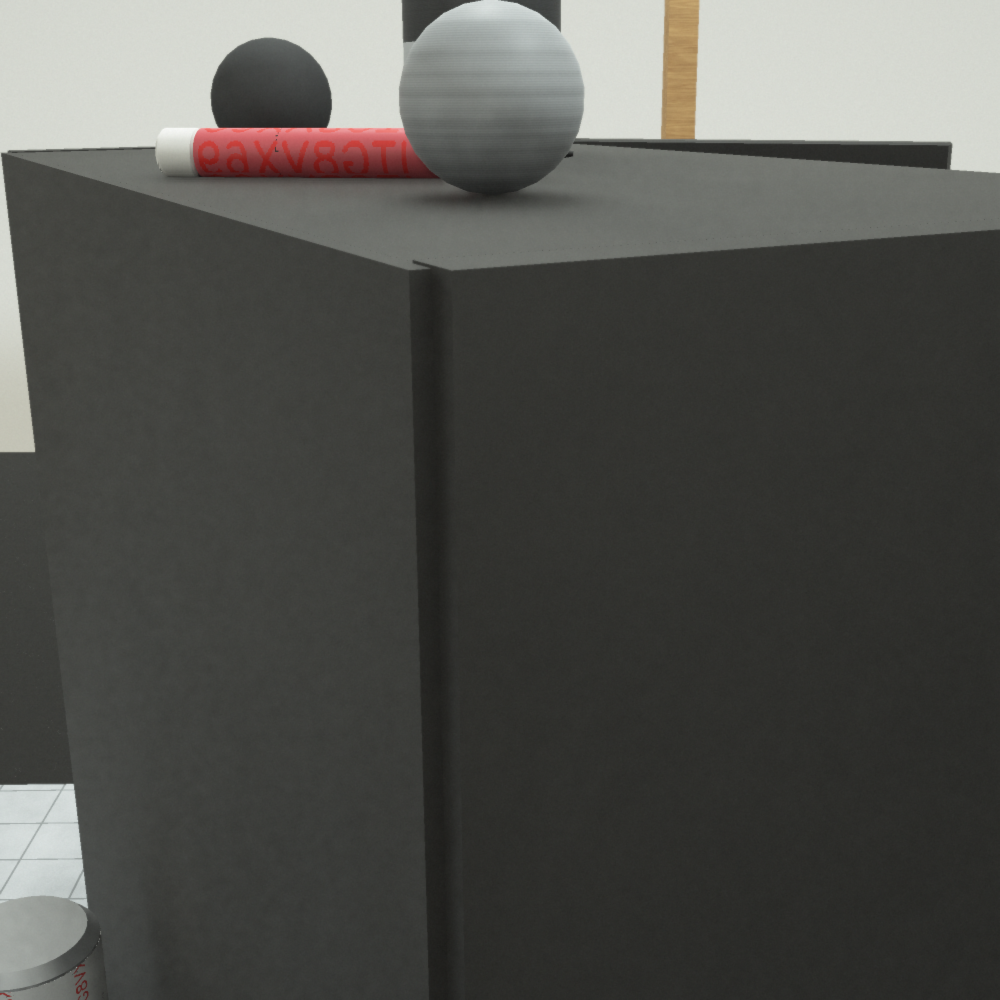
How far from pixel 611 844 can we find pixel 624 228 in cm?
10.8

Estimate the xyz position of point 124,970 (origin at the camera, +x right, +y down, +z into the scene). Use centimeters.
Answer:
(-15.7, 19.7, 55.8)

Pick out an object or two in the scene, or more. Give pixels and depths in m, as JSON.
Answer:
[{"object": "ball", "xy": [270, 87], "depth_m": 0.424}]

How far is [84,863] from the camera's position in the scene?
24.78 inches

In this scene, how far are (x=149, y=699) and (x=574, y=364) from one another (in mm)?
264

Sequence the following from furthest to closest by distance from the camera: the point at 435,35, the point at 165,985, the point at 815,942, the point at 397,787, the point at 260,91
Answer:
the point at 165,985 → the point at 260,91 → the point at 435,35 → the point at 815,942 → the point at 397,787

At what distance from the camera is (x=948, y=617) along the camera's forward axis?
0.812 feet

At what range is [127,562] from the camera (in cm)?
41.6

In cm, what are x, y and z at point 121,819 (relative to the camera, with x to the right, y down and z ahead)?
(-14.3, 12.1, 50.4)

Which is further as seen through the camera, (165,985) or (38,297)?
(38,297)

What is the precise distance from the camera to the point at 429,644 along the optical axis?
205 millimetres

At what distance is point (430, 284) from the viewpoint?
0.19 metres

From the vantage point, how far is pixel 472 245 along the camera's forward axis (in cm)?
21.5

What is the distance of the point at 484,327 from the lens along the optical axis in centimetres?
18.7

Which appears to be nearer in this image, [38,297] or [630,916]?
[630,916]

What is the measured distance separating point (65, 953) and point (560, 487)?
34.3 centimetres

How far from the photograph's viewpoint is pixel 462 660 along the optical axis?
200 mm

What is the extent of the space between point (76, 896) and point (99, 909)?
0.13 metres
